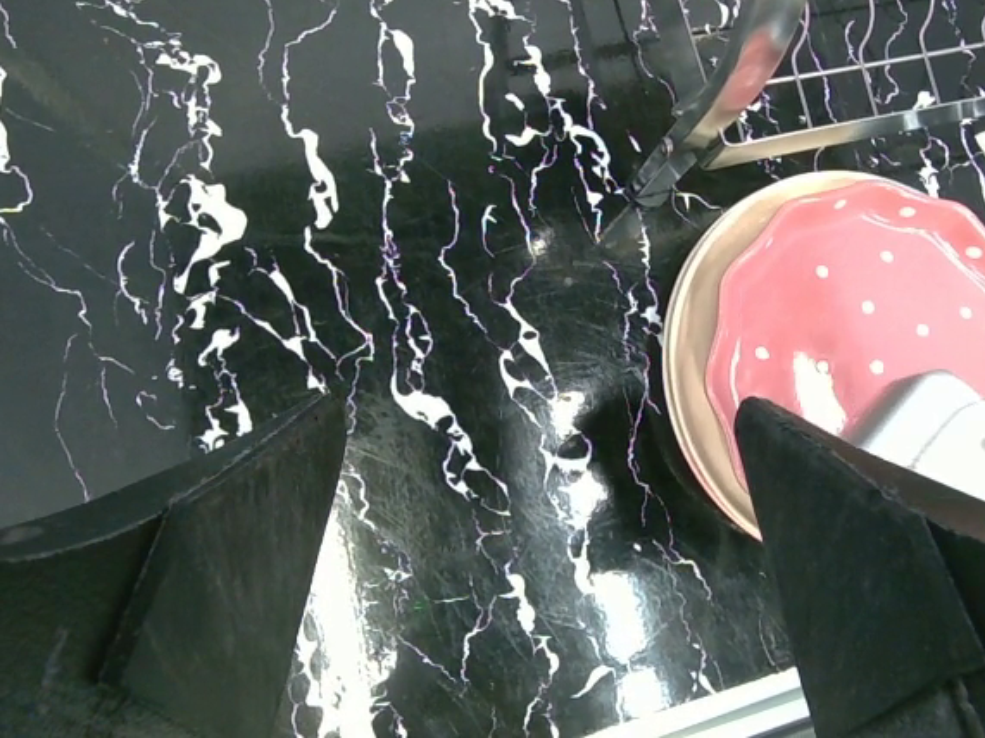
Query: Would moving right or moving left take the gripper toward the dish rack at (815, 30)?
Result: right
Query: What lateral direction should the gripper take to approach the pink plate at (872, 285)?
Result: right
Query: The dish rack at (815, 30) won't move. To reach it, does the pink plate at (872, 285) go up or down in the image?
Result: up
